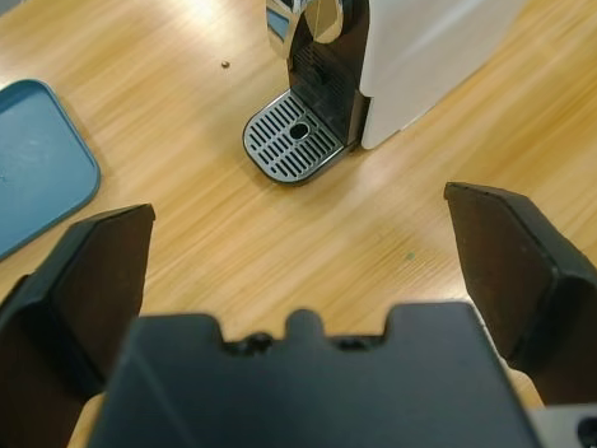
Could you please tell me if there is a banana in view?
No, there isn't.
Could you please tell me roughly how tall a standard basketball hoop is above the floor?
About 3.05 metres (10 feet).
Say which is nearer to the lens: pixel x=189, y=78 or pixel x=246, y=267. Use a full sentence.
Measured from the camera, the closer of pixel x=189, y=78 and pixel x=246, y=267 is pixel x=246, y=267.
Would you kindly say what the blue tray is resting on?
The blue tray is on a wooden surface.
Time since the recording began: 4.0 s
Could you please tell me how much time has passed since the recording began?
It has been 4.0 seconds since the recording began.
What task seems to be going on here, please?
A robot or hand-held gripper seems to be approaching a coffee machine on a table, perhaps to make coffee.
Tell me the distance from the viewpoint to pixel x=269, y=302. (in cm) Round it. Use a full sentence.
The depth of pixel x=269, y=302 is 35 centimetres.
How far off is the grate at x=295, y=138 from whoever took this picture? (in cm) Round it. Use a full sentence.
Seen from the camera, the grate at x=295, y=138 lies at a depth of 36 centimetres.
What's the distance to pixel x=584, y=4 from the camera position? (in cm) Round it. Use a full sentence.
The depth of pixel x=584, y=4 is 42 centimetres.
